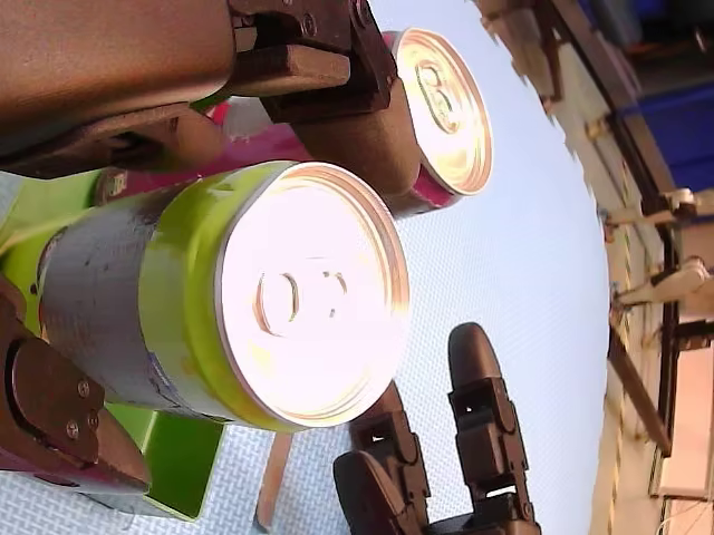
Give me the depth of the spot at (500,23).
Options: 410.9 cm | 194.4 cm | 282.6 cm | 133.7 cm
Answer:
194.4 cm
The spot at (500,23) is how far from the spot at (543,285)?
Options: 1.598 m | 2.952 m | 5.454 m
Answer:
1.598 m
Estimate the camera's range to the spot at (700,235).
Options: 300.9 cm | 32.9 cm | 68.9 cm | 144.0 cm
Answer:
300.9 cm
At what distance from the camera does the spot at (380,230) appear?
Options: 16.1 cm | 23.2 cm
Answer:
16.1 cm
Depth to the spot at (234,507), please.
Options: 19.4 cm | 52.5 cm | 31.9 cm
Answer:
31.9 cm
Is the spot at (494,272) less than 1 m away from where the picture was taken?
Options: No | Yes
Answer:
Yes
